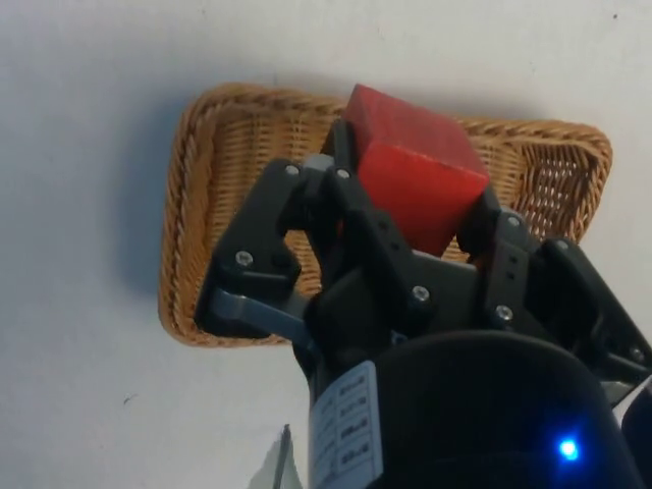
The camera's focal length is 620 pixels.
(1) Check whether the distance from the camera to the basket at (229,204) is below 40 inches.
Solution: Yes.
